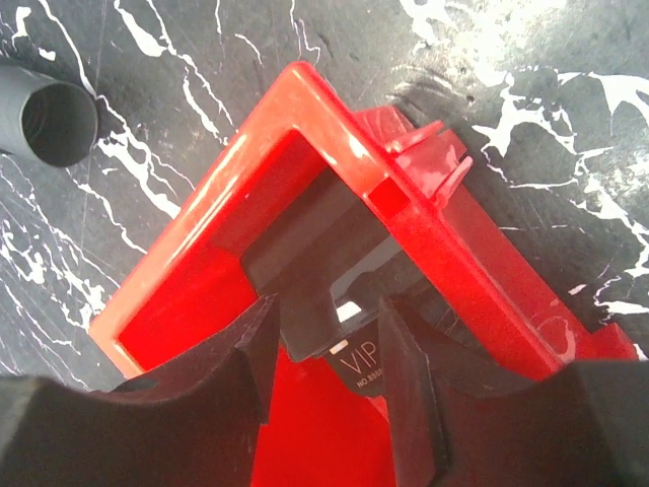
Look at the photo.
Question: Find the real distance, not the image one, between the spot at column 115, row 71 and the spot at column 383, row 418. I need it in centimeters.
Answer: ~21.0 centimeters

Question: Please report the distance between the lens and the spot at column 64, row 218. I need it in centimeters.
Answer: ~26.1 centimeters

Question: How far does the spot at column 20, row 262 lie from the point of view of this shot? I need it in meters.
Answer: ~0.296 meters

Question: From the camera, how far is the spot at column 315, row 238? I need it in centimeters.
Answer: ~15.5 centimeters

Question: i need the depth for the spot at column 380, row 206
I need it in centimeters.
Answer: ~9.4 centimeters

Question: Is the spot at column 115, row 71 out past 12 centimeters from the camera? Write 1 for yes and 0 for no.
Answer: 1

